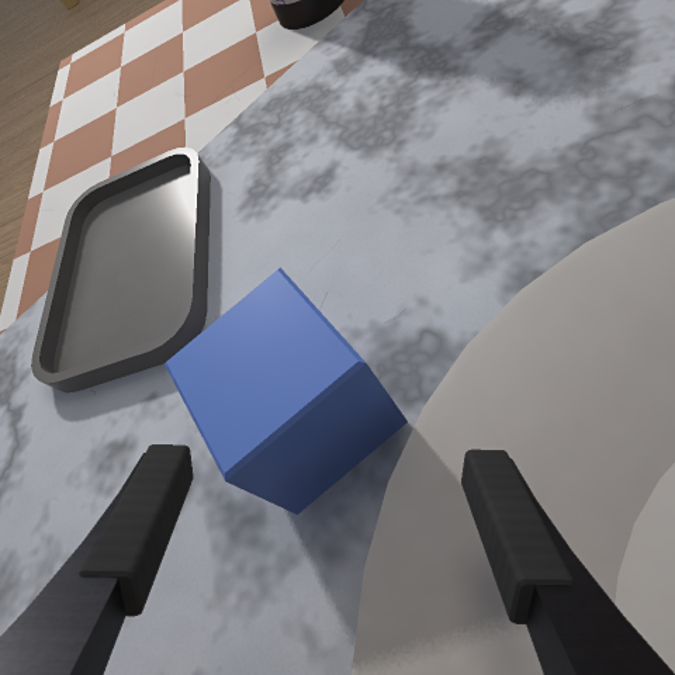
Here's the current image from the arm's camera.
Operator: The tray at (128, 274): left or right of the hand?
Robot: Left
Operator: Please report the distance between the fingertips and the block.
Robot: 2.7 cm
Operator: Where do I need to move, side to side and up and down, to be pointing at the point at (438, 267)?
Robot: Right by 3.8 cm / up by 1.6 cm
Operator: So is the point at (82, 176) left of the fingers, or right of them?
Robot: Left
